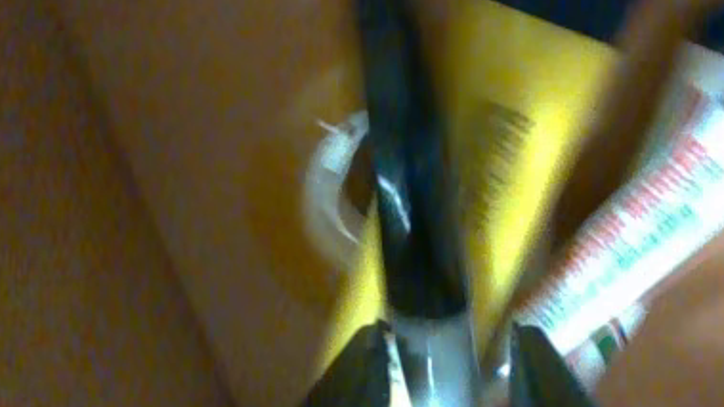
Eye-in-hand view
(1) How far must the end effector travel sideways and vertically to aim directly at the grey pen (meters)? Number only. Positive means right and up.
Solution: [-0.004, 0.019]
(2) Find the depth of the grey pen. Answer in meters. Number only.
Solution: 0.090
